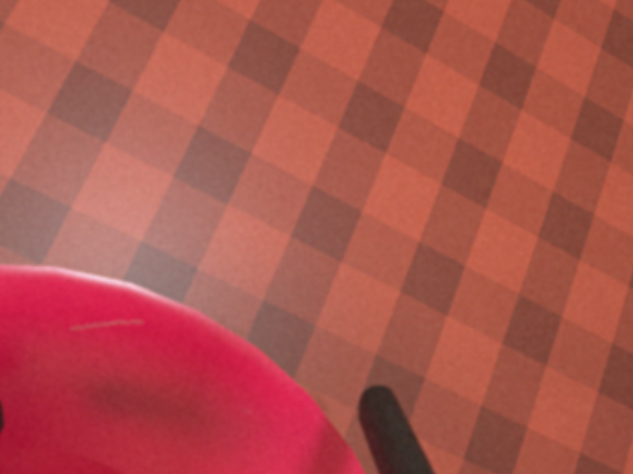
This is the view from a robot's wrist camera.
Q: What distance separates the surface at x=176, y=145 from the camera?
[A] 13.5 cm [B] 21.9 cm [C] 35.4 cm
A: [A] 13.5 cm
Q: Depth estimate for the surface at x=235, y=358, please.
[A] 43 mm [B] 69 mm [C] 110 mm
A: [C] 110 mm
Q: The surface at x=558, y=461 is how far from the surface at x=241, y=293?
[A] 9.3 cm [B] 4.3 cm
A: [A] 9.3 cm
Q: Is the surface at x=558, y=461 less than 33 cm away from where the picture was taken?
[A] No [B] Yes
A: [B] Yes
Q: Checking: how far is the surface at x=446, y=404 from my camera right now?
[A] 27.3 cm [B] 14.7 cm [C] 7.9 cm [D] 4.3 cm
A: [B] 14.7 cm
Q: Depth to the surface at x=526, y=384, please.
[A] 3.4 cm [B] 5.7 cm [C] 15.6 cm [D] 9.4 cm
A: [C] 15.6 cm
